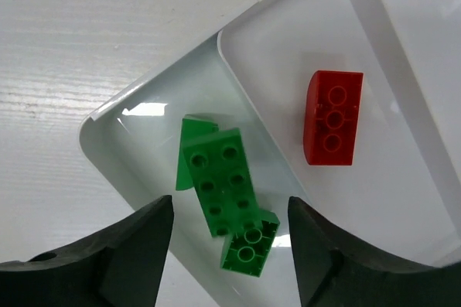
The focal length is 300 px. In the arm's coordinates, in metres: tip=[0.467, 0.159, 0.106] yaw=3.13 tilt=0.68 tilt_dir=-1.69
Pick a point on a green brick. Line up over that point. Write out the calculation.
Green brick: pixel (214, 157)
Where the gripper would land: (227, 190)
Offset right in the picture ≈ -0.007 m
Offset up in the picture ≈ 0.020 m
Picture right, in the arm's axes = (cos(yaw), sin(yaw)) = (cos(3.13), sin(3.13)) = (-1.000, 0.012)
Picture up, in the arm's axes = (-sin(yaw), cos(yaw)) = (-0.012, -1.000)
Move = offset right * picture right + offset up * picture up = -0.007 * (-1.000, 0.012) + 0.020 * (-0.012, -1.000) = (0.007, -0.020) m
Goal = tip + move = (0.467, 0.159) + (0.007, -0.020) = (0.474, 0.139) m
Length of the move = sqrt(0.007^2 + (-0.020)^2) = 0.021 m
Lined up before moving (within 0.02 m)? 0.021 >= 0.02, so no
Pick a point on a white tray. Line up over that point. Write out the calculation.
White tray: pixel (405, 203)
Where the gripper would land: (227, 190)
Offset right in the picture ≈ 0.152 m
Offset up in the picture ≈ -0.033 m
Picture right, in the arm's axes = (cos(yaw), sin(yaw)) = (cos(3.13), sin(3.13)) = (-1.000, 0.012)
Picture up, in the arm's axes = (-sin(yaw), cos(yaw)) = (-0.012, -1.000)
Move = offset right * picture right + offset up * picture up = 0.152 * (-1.000, 0.012) + (-0.033) * (-0.012, -1.000) = (-0.152, 0.035) m
Goal = tip + move = (0.467, 0.159) + (-0.152, 0.035) = (0.315, 0.194) m
Length of the move = sqrt((-0.152)^2 + 0.035^2) = 0.156 m
Lined up before moving (within 0.02 m)? 0.156 >= 0.02, so no
